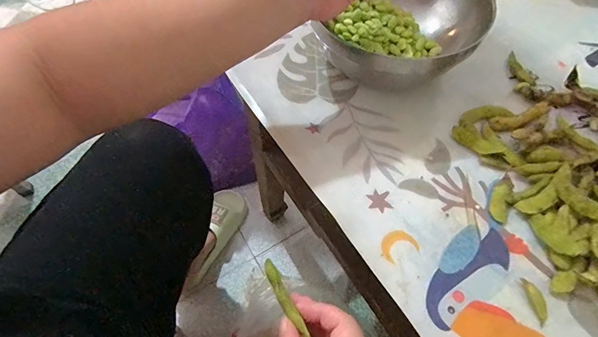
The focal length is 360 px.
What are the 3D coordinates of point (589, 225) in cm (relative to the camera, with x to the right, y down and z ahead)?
(23.3, 4.5, 30.8)

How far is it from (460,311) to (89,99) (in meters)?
0.320

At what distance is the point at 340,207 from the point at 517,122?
0.195 meters

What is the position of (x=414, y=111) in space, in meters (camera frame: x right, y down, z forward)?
(0.120, -0.061, 0.386)

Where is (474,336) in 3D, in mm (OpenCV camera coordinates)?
(130, 124, 281)

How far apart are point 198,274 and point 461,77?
64.5 cm

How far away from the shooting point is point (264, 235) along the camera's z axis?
2.794 ft

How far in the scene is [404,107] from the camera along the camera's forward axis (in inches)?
15.25

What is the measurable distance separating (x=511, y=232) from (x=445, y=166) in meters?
0.076

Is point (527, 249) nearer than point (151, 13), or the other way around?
point (151, 13)

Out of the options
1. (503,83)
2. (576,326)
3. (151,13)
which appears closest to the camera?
(151,13)

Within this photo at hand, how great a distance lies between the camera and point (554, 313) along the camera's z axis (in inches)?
11.49

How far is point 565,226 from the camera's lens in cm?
30.7

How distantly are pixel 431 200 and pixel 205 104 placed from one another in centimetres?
52.1

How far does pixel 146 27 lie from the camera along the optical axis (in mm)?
257

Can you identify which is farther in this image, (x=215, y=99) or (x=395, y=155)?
(x=215, y=99)

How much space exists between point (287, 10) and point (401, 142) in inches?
6.66

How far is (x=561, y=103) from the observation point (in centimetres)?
37.9

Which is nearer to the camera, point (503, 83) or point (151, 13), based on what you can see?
point (151, 13)

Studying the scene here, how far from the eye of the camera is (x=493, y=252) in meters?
0.313

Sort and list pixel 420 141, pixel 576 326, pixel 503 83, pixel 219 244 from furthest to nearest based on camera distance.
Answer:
pixel 219 244
pixel 503 83
pixel 420 141
pixel 576 326

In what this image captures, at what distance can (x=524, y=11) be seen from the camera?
45.9 cm

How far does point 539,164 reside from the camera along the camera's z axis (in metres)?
0.338
